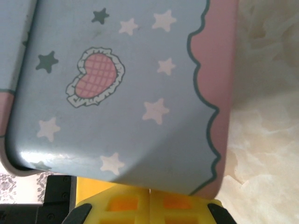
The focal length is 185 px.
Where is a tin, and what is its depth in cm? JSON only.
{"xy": [131, 93], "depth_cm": 5.5}
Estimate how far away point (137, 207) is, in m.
0.06
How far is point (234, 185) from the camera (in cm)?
15.4
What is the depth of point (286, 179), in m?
0.11
